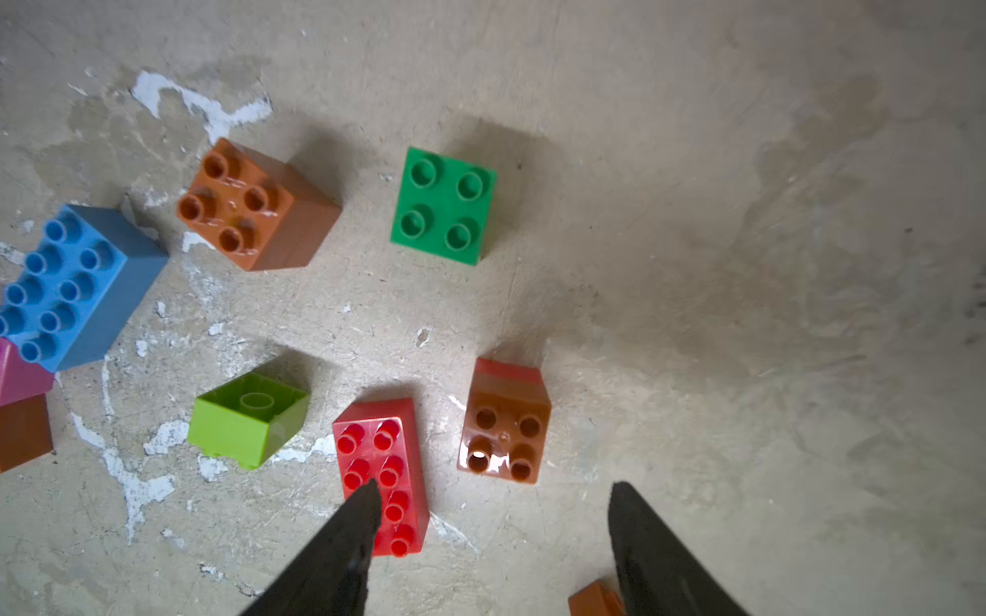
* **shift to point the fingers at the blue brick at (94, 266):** 0.166 m left, then 0.038 m up
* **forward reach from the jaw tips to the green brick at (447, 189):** 0.061 m
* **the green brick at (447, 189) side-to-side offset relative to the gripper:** 0.016 m left
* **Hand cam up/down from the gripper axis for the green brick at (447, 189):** Up
